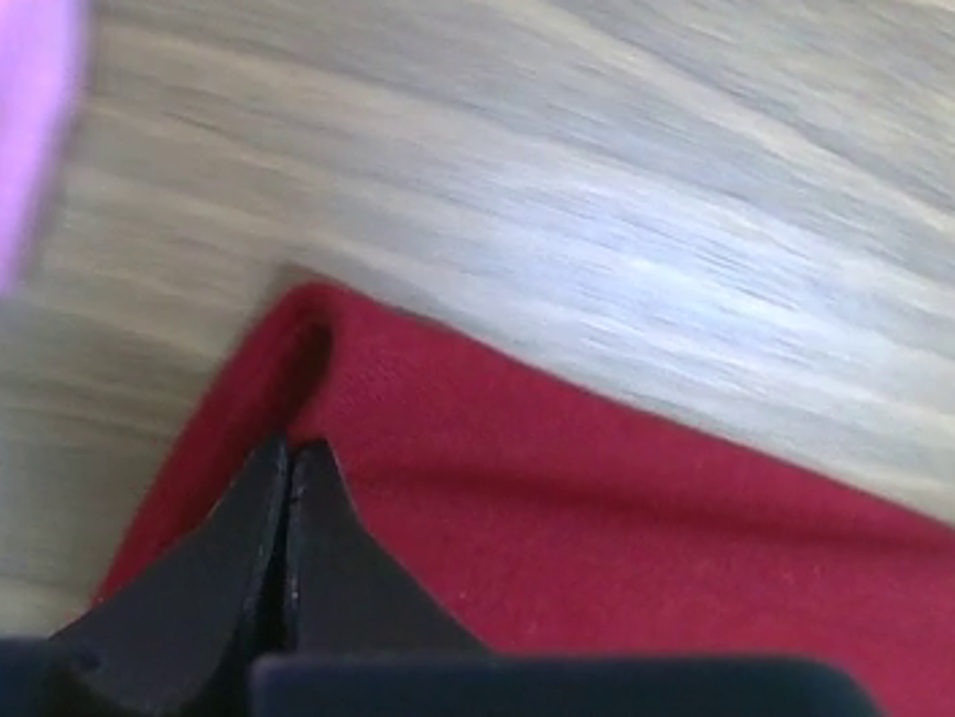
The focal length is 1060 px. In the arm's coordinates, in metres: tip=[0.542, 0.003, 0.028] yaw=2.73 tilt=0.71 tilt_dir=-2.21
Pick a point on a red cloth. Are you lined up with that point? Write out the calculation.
Red cloth: at (566, 518)
Going straight down, the gripper lands at: (286, 451)
Gap right in the picture: about 0.043 m
Gap up in the picture: about -0.014 m
Picture right, in the arm's axes = (cos(yaw), sin(yaw)) = (cos(2.73), sin(2.73)) = (-0.916, 0.400)
Picture up, in the arm's axes = (-sin(yaw), cos(yaw)) = (-0.400, -0.916)
Move = gap right * picture right + gap up * picture up = 0.043 * (-0.916, 0.400) + (-0.014) * (-0.400, -0.916) = (-0.034, 0.030) m
Goal = tip + move = (0.542, 0.003) + (-0.034, 0.030) = (0.508, 0.033) m
Length of the move = sqrt((-0.034)^2 + 0.030^2) = 0.045 m
Lined up (within 0.02 m)? 0.045 >= 0.02, so no
